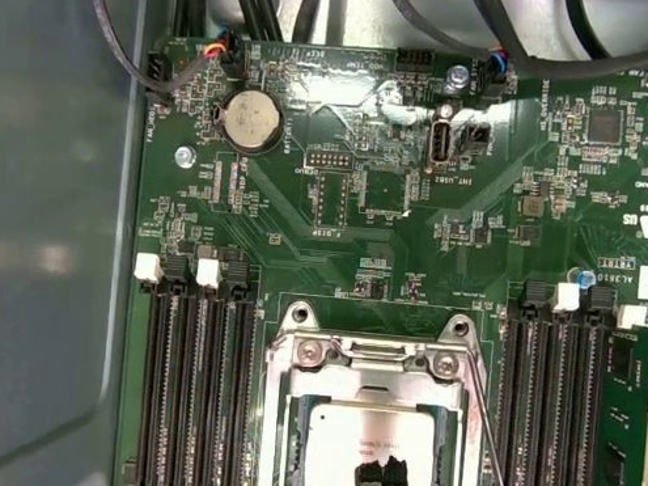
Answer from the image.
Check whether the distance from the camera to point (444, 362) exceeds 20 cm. No.
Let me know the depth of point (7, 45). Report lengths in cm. 12.6 cm.
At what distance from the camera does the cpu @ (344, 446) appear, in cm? 17.1 cm.
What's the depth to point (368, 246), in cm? 18.3 cm.
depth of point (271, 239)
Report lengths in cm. 18.6 cm.
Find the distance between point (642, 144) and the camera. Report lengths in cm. 17.7 cm.
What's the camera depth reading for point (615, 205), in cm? 17.7 cm.
